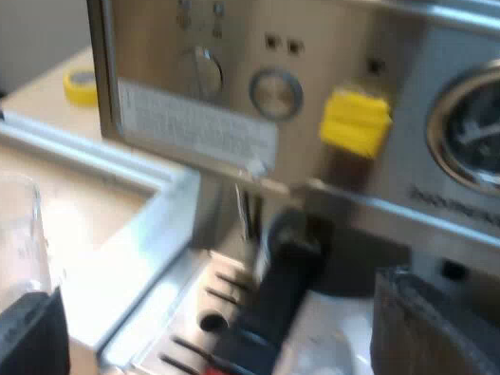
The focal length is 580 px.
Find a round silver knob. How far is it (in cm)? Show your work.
Pixel: (200, 73)
Edges: (192, 49), (208, 99)
Span in pixels = √((208 - 192)² + (99 - 49)²) = 52 px
Actual span ≈ 1.9 cm
Distance from the camera = focal length × actual span / span in pixels = 580 × 1.9 / 52 = 21.2 cm
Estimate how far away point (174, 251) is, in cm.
46.2
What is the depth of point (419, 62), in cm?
17.4
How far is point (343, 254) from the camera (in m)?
0.35
